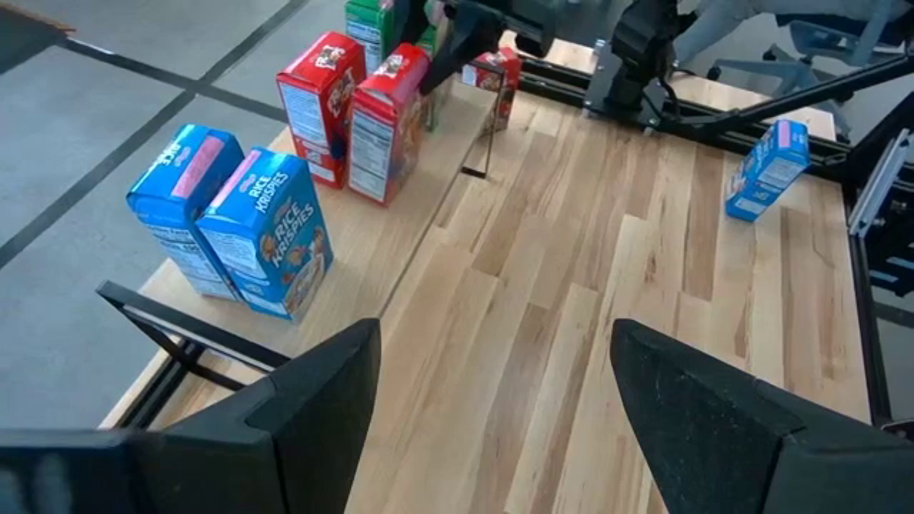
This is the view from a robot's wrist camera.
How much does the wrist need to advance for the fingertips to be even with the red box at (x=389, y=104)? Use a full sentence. Only counting the approach direction, the red box at (x=389, y=104) is forward of the fingertip plane by 26.5 centimeters.
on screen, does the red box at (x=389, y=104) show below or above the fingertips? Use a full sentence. In the image, the red box at (x=389, y=104) is above the fingertips.
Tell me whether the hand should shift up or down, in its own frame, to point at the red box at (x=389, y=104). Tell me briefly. It's up.
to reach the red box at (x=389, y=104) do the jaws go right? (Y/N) N
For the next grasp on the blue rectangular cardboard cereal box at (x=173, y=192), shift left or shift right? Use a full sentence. The blue rectangular cardboard cereal box at (x=173, y=192) lies to the gripper's left.
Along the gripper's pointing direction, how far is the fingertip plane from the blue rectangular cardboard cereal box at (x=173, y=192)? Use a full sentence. For the fingertips to be even with the blue rectangular cardboard cereal box at (x=173, y=192), the arm must advance 19.2 centimeters.
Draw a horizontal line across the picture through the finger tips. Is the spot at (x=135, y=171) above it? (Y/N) Y.
